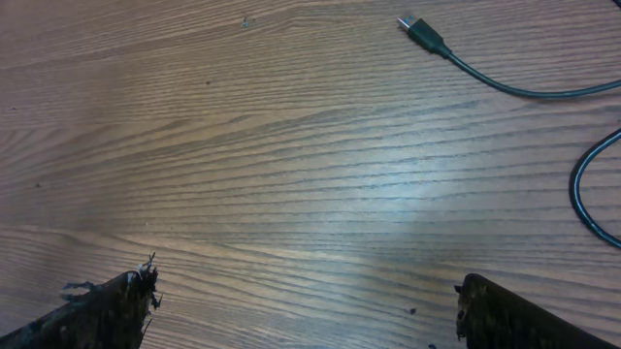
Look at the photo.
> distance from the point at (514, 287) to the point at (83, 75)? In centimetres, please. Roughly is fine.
~49 cm
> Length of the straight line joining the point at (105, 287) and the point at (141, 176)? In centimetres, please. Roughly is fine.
About 28 cm apart.
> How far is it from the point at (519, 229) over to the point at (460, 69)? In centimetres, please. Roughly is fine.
Approximately 12 cm.
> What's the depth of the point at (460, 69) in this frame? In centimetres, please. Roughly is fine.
The point at (460, 69) sits about 24 cm away.
